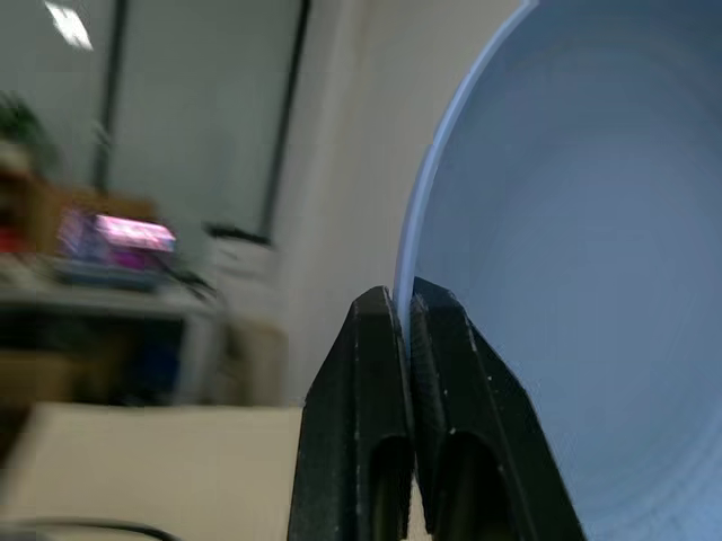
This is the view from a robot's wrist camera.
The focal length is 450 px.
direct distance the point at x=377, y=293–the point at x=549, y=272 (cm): 6.5
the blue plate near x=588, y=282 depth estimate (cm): 12.8
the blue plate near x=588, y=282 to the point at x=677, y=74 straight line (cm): 7.1
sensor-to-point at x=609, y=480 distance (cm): 13.6
